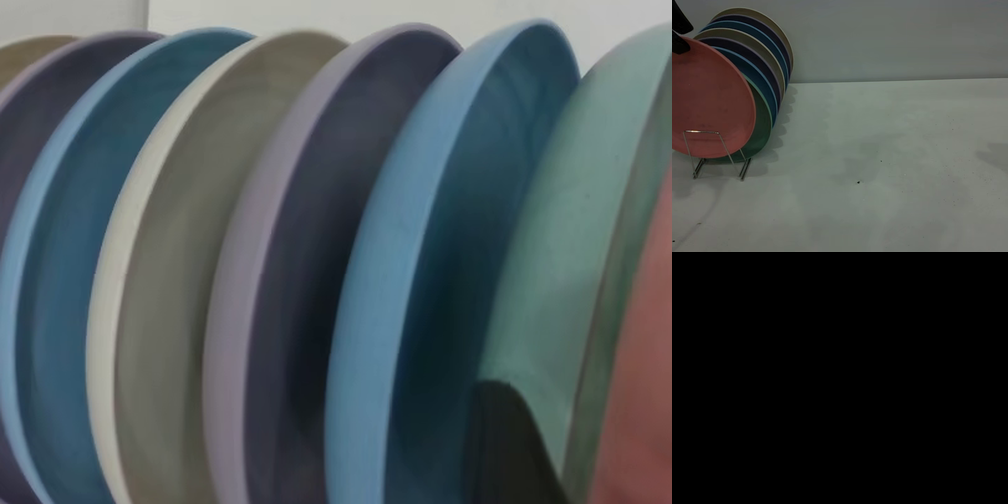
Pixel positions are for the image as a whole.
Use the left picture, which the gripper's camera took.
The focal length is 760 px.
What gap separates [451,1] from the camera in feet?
1.200

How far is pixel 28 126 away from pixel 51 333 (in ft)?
0.239

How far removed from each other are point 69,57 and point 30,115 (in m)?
0.024

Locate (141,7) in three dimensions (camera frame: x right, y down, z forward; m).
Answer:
(-0.109, -0.137, 0.428)

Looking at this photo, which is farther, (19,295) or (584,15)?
(584,15)

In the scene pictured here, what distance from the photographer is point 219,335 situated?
0.618ft

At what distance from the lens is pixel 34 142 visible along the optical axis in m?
0.247

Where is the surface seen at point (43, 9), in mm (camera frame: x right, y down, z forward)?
(-144, -119, 376)

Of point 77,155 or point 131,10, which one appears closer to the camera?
point 77,155

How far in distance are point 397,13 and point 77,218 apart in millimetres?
215

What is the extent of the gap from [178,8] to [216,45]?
18.5 centimetres

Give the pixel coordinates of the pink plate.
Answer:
(660, 428)

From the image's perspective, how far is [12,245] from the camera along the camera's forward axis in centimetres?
21.1

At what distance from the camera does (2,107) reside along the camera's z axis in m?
0.239

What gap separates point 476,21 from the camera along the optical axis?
14.20 inches

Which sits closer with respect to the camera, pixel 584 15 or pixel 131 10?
pixel 584 15

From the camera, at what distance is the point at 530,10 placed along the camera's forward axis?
0.352 m

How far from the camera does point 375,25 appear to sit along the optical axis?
380 mm
